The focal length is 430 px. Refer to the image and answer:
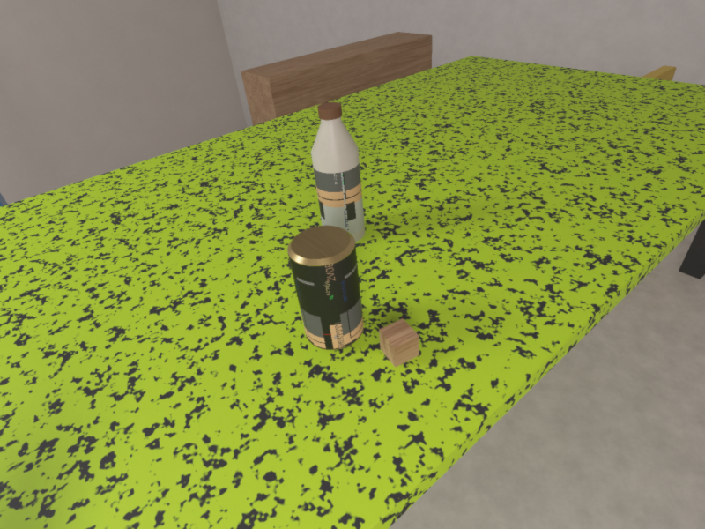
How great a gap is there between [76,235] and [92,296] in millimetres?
200

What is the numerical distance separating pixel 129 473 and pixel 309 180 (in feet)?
1.849

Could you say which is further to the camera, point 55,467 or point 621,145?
point 621,145

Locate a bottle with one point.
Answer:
[337, 173]

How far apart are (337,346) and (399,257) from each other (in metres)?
0.183

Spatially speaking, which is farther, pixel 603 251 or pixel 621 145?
pixel 621 145

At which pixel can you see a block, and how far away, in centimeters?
(399, 342), 42.2 centimeters

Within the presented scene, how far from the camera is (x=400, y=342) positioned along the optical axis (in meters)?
0.422

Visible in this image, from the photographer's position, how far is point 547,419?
1.364 meters

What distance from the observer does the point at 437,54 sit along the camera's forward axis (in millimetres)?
2541

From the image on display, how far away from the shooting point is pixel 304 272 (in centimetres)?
39.7

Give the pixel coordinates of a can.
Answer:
[327,286]

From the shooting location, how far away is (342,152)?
54.2 cm

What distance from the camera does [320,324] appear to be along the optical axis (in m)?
0.434

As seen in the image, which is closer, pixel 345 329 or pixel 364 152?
pixel 345 329

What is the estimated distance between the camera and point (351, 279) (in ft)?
1.359

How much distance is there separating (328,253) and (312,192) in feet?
1.279

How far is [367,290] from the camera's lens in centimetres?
53.4

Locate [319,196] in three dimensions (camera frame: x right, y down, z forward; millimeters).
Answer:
(-46, -95, 590)

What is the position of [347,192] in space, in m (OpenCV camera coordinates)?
(-0.007, -0.097, 0.573)
